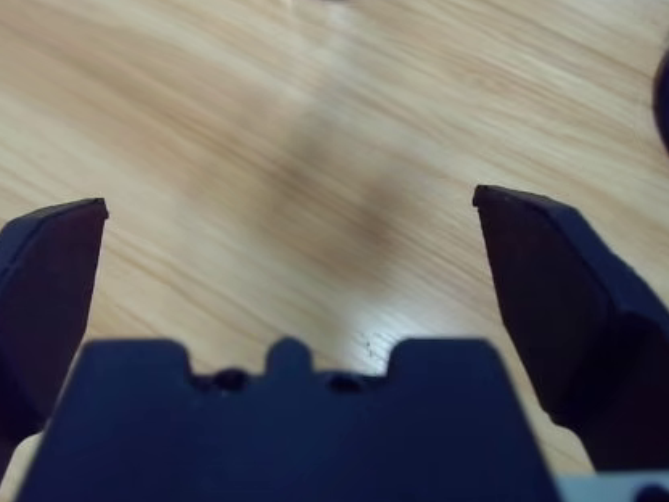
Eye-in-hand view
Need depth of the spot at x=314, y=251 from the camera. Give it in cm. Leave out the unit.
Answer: 26.8
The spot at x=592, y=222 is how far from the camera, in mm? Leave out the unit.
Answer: 268
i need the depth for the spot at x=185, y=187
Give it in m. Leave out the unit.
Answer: 0.271
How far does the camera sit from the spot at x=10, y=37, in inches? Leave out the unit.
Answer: 11.0
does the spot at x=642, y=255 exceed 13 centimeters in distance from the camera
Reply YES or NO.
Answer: YES.
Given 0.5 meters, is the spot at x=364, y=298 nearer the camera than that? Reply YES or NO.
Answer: YES.
